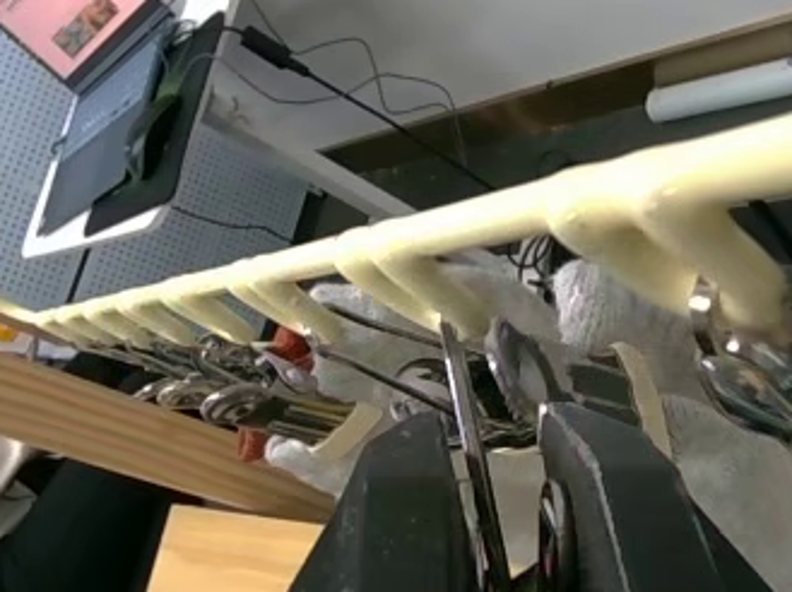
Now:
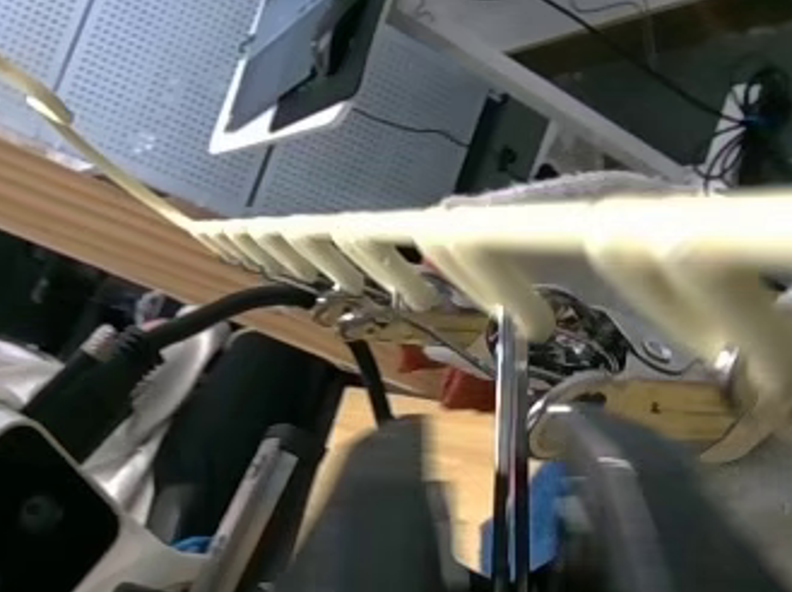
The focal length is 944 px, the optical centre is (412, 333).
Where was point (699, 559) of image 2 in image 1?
on the gripper
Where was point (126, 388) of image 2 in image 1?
moved
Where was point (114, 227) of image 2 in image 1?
out of view
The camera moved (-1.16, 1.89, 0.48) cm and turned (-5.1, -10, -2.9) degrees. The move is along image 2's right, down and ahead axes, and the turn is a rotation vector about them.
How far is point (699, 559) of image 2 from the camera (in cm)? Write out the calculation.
In image 1: it moves with the camera, so can't triangulate
Estimated depth ≈ 7.2 cm
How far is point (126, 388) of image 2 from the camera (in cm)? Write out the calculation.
In image 1: it moved, so can't triangulate
Estimated depth ≈ 22.0 cm
